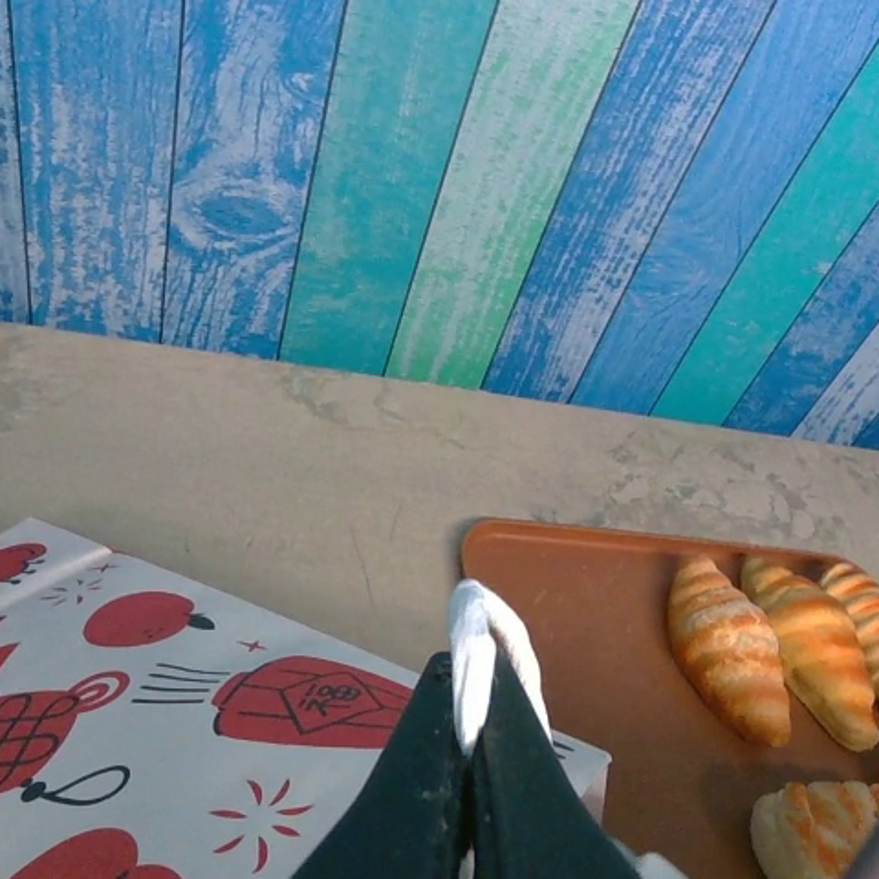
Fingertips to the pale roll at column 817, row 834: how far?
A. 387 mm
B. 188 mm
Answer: A
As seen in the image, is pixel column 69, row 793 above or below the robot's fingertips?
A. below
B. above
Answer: A
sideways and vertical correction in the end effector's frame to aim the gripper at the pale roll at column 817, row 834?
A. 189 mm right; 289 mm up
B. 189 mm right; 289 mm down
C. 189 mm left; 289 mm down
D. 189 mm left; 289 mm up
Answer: B
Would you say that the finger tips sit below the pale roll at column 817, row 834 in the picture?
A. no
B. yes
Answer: A
